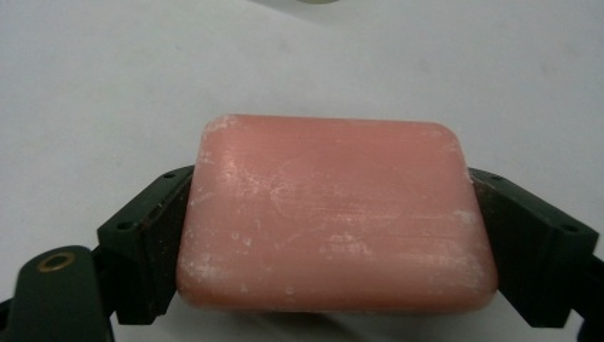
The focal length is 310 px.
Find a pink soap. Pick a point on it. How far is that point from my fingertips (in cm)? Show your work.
Where the fingertips would meet: at (325, 188), depth ≈ 11.2 cm
Pink soap: at (334, 225), depth ≈ 7.0 cm
Forward = object depth − fingertip depth = 7.0 − 11.2 = -4.2 cm
Right of the fingertips ≈ -0.1 cm
Down from the fingertips ≈ 0.6 cm
Straight-line distance = √(forward² + right² + down²) = √((-4.2)² + (-0.1)² + 0.6²) = 4.2 cm
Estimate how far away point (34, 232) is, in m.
0.104
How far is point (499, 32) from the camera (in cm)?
15.2
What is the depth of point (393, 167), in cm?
7.9
